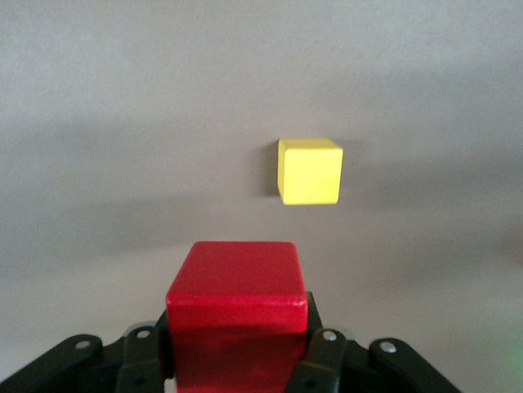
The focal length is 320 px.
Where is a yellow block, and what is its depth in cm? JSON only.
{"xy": [309, 172], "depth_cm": 27.1}
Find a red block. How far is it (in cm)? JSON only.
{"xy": [236, 307], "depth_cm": 11.0}
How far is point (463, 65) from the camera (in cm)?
29.5
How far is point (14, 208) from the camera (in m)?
0.327
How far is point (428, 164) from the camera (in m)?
0.330
